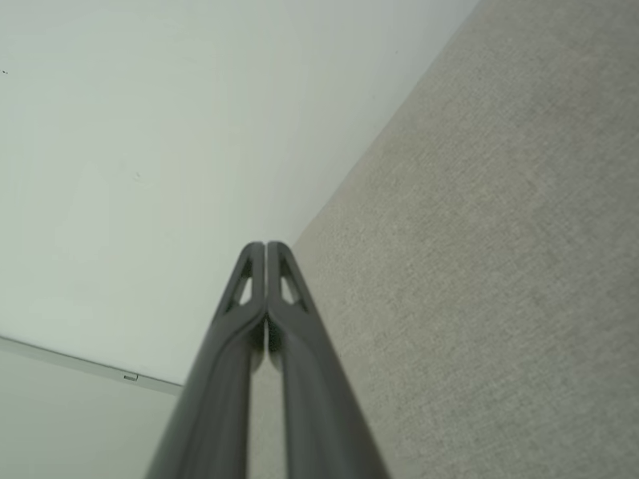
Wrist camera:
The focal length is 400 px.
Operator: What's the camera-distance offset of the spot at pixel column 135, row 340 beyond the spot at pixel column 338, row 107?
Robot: The gap is 333mm.
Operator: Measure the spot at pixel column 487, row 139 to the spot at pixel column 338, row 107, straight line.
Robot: About 383mm, straight-line.
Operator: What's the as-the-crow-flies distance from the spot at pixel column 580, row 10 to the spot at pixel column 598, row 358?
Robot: ~200mm
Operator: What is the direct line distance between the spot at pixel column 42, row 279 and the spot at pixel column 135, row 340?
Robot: About 271mm.
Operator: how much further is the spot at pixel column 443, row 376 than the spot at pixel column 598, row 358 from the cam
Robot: The spot at pixel column 443, row 376 is 57mm farther back.
